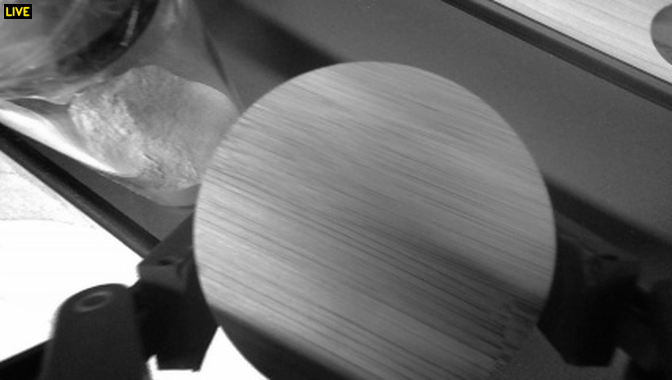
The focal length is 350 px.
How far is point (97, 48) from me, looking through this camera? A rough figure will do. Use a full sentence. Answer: From the viewpoint of this photo, point (97, 48) is 69 mm away.
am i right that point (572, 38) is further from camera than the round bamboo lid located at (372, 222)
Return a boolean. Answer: True
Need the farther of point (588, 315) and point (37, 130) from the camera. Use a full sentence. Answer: Between point (588, 315) and point (37, 130), the more distant from the lens is point (37, 130).
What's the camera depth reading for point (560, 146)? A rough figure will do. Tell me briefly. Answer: The camera sees point (560, 146) at a depth of 163 mm.
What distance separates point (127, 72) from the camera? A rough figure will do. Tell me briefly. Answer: From the lens, point (127, 72) is about 78 mm away.
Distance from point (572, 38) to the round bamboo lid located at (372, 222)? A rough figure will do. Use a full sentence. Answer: Measured point to point, the round bamboo lid located at (372, 222) and point (572, 38) are 183 mm apart.
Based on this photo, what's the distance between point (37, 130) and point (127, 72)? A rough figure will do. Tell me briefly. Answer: The distance from point (37, 130) to point (127, 72) is 30 mm.
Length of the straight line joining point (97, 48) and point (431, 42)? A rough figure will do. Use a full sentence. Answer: Point (431, 42) lies at a distance from point (97, 48) of about 158 mm.
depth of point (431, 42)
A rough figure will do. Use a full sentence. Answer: As far as I can tell, point (431, 42) is 181 mm from the camera.
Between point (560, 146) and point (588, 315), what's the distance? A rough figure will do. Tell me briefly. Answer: The distance from point (560, 146) to point (588, 315) is 124 mm.
